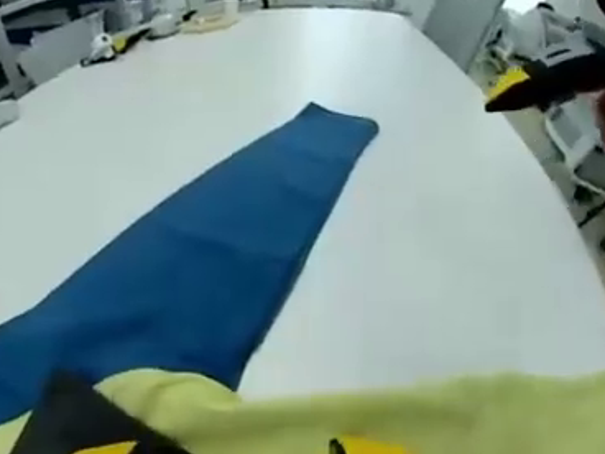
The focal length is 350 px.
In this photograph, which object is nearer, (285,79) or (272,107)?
(272,107)

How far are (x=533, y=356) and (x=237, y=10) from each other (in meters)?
1.717

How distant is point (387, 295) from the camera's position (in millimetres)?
189

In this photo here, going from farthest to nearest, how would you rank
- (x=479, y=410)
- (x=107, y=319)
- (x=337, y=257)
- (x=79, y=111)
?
(x=79, y=111) > (x=337, y=257) > (x=107, y=319) > (x=479, y=410)

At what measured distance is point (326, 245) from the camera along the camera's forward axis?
0.219 meters

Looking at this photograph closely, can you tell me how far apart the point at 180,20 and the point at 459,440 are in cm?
137.5

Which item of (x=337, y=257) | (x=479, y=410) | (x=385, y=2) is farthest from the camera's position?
(x=385, y=2)

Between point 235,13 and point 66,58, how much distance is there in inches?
30.19

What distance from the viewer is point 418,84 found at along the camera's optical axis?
47.9cm

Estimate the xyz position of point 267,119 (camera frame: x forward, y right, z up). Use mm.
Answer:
(370, -35, 118)

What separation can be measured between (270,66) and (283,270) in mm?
463

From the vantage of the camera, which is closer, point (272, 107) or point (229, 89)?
point (272, 107)

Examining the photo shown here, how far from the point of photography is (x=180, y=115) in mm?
399

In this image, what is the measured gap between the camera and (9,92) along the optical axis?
1.528 metres

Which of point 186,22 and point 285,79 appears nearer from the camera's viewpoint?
point 285,79

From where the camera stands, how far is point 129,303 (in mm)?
178

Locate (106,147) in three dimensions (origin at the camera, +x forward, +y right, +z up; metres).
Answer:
(0.353, -0.220, 0.101)

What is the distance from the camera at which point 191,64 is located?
61.6 cm

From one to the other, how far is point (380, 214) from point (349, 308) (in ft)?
0.277

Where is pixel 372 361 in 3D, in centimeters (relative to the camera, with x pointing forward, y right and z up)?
(15.8, 3.6, -6.3)

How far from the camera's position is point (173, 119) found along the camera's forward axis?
1.286 feet

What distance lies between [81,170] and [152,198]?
0.129 meters

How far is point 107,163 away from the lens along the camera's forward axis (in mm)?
320
